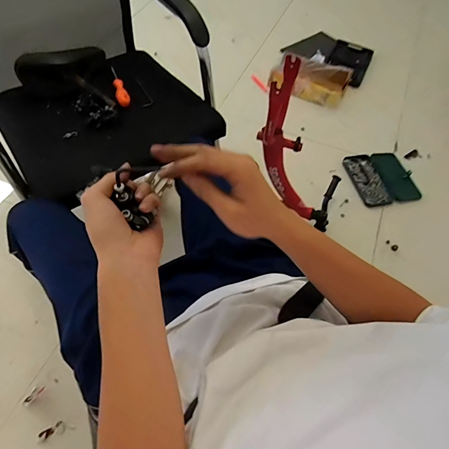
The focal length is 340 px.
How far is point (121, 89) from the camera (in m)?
0.902
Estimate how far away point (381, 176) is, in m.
1.344
